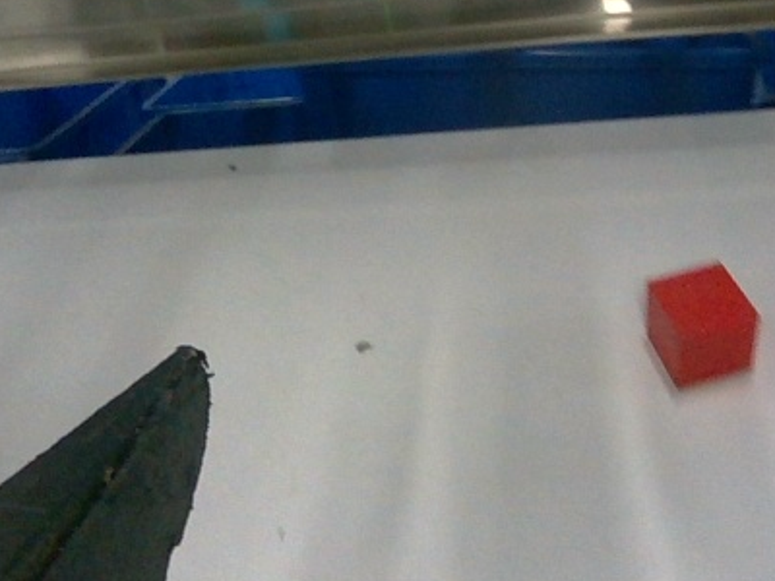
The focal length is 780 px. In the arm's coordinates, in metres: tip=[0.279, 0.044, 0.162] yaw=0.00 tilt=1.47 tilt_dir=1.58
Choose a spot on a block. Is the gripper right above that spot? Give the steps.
Block: at (704, 324)
Spot straight below the gripper: below the picture
Error right in the picture ≈ 0.067 m
Error up in the picture ≈ 0.162 m
Picture right, in the arm's axes = (cos(yaw), sin(yaw)) = (cos(0.00), sin(0.00)) = (1.000, 0.000)
Picture up, in the arm's axes = (-sin(yaw), cos(yaw)) = (0.000, 1.000)
Move = error right * picture right + error up * picture up = 0.067 * (1.000, 0.000) + 0.162 * (0.000, 1.000) = (0.067, 0.162) m
Goal = tip + move = (0.279, 0.044) + (0.067, 0.162) = (0.346, 0.206) m
Distance to move = sqrt(0.067^2 + 0.162^2) = 0.175 m
Lined up (within 0.02 m)? 0.175 >= 0.02, so no
